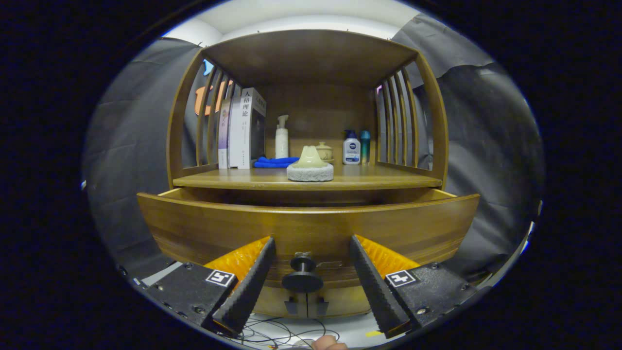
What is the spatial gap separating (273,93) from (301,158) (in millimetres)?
460

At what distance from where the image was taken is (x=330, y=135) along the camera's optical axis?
550mm

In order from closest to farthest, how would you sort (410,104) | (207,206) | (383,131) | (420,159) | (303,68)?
(207,206)
(410,104)
(303,68)
(383,131)
(420,159)

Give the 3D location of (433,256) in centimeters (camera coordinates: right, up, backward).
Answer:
(17.8, -13.7, -15.1)

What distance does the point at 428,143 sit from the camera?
0.766 m

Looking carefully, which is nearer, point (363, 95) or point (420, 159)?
point (363, 95)

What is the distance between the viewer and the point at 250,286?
0.211ft

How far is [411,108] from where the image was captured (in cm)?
30.6

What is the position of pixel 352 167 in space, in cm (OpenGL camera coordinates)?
(10.6, 3.1, -44.6)

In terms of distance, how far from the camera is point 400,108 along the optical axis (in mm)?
354

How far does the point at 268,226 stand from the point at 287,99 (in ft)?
1.809

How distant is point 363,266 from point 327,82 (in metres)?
0.644

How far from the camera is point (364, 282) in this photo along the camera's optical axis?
0.082 meters

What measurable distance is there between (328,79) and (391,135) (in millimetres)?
331

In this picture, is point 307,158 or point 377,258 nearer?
point 377,258

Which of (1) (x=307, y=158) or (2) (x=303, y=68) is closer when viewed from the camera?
(1) (x=307, y=158)

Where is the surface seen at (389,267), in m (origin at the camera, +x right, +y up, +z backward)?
(0.051, -0.071, -0.080)

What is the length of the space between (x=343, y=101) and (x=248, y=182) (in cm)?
50.8

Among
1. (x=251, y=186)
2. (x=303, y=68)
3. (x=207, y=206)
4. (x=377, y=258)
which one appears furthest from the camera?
(x=303, y=68)

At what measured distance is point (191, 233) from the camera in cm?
13.3

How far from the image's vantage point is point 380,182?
0.229 metres

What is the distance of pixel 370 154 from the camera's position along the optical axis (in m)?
0.561

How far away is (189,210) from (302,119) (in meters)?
0.506
